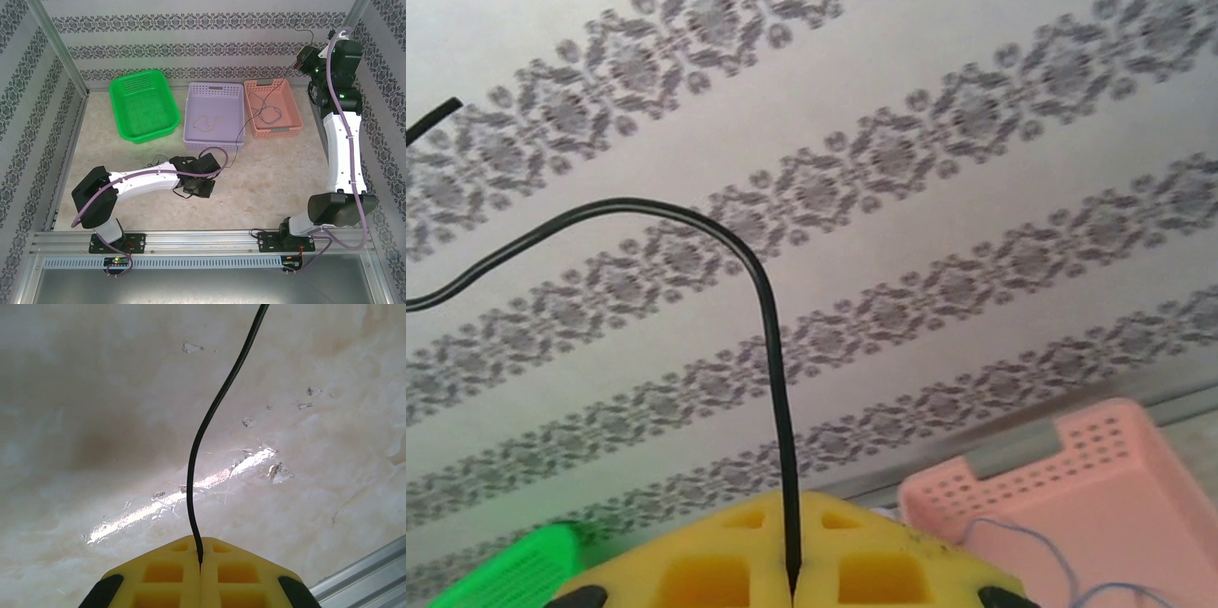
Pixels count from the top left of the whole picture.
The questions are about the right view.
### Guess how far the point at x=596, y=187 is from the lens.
16.5 in

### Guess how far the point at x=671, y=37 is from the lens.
14.1 in

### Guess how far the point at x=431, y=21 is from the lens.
13.6 in

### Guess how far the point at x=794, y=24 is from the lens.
14.0 in

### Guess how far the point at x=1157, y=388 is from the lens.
22.2 in

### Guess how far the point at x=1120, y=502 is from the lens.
19.8 in

